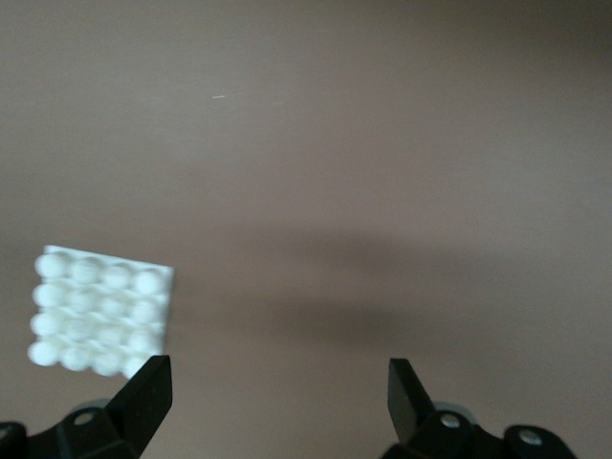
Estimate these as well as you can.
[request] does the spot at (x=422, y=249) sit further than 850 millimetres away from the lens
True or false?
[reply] false
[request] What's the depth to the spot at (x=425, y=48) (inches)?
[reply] 14.4 inches
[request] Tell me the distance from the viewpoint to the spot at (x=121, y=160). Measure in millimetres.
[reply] 377 millimetres
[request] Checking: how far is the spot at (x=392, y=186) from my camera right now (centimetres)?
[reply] 38.5 centimetres
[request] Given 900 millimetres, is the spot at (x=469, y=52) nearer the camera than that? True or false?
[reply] true
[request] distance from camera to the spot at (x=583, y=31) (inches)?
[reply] 14.5 inches
